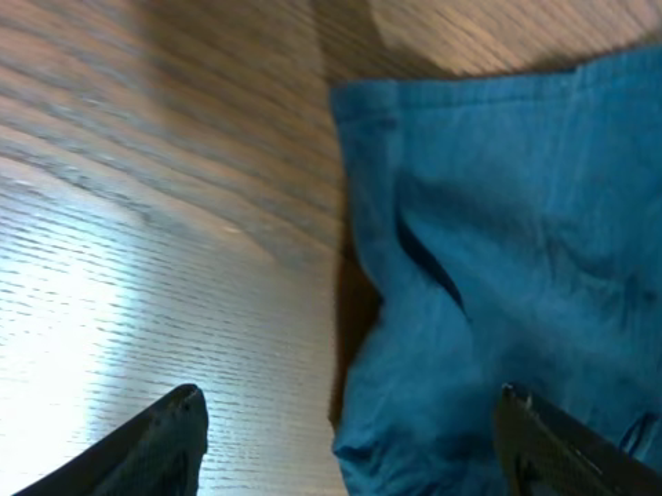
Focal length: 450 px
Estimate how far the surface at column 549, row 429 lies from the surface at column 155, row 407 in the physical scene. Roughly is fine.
3 inches
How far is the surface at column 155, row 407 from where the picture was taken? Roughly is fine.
3 inches
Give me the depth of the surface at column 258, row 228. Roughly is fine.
8 inches
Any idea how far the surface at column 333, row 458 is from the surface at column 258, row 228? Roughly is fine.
6 inches
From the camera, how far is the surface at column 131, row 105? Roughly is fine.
7 inches
